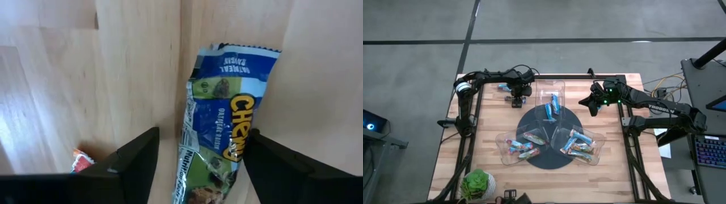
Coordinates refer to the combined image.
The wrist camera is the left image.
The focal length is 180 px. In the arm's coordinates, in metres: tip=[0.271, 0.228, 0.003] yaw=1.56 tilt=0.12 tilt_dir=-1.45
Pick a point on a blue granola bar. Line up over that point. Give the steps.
Blue granola bar: pixel (224, 122)
Where the gripper would land: (200, 135)
Error right in the picture ≈ 0.011 m
Error up in the picture ≈ 0.020 m
Picture right, in the arm's axes = (cos(yaw), sin(yaw)) = (cos(1.56), sin(1.56)) = (0.011, 1.000)
Picture up, in the arm's axes = (-sin(yaw), cos(yaw)) = (-1.000, 0.011)
Move = error right · picture right + error up · picture up = 0.011 · (0.011, 1.000) + 0.020 · (-1.000, 0.011) = (-0.020, 0.011) m
Target = tip + move = (0.271, 0.228) + (-0.020, 0.011) = (0.251, 0.239) m
Length of the move = √((-0.020)² + 0.011²) = 0.023 m
Lined up already (within 0.02 m)? 0.023 ≥ 0.02, so no
